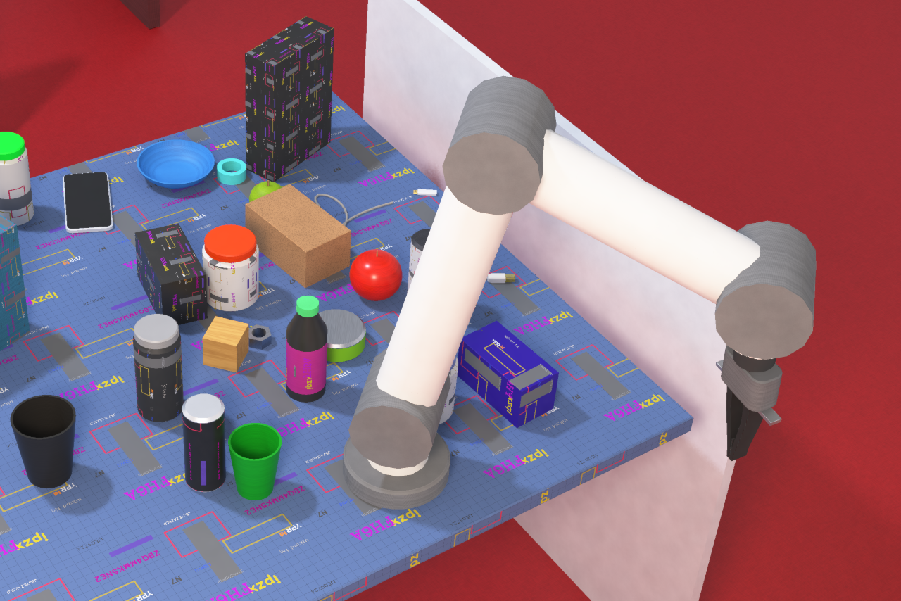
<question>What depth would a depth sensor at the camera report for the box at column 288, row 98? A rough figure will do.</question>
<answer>2.6 meters</answer>
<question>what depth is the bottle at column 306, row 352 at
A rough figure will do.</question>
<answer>2.2 meters</answer>
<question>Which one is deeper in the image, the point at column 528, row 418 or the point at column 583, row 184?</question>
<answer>The point at column 528, row 418</answer>
